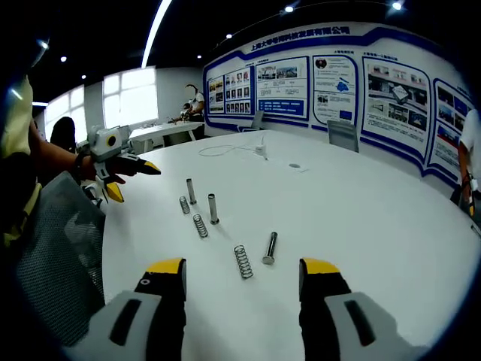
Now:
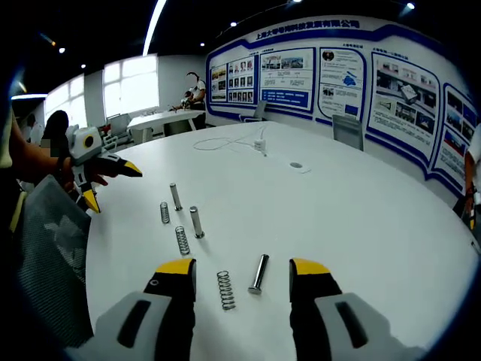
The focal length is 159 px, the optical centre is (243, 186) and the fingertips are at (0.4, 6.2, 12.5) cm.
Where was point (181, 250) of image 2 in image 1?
[200, 234]
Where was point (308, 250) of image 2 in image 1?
[312, 239]
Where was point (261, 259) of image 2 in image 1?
[271, 235]
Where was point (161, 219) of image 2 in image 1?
[182, 210]
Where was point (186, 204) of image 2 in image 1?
[199, 198]
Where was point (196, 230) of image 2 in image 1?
[212, 217]
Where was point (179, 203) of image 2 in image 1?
[194, 197]
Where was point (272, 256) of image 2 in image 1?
[279, 235]
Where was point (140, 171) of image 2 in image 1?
[159, 170]
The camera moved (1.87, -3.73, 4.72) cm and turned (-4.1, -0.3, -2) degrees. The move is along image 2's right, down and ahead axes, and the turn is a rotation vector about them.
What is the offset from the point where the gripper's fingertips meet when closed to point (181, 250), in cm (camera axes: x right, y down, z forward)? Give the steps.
Same point in image 1: (200, 234)
Lens distortion: too large to triangulate
Depth by eye ≈ 21.4 cm
Right of the camera ≈ -9.3 cm
Down from the camera ≈ 9.7 cm
Offset = (right, down, depth) - fingertips = (-9.3, 9.7, 21.4) - (0.4, 6.2, 12.5) = (-9.7, 3.5, 8.9) cm
Would closing now pinch that exact spot? no
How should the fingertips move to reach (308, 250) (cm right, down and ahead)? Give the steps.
Same point in image 1: (312, 239)
Lens distortion: too large to triangulate
Depth by eye ≈ 22.1 cm
Right of the camera ≈ 10.3 cm
Down from the camera ≈ 9.9 cm
Offset = (right, down, depth) - fingertips = (10.3, 9.9, 22.1) - (0.4, 6.2, 12.5) = (9.9, 3.7, 9.6) cm
Would closing now pinch that exact spot? no
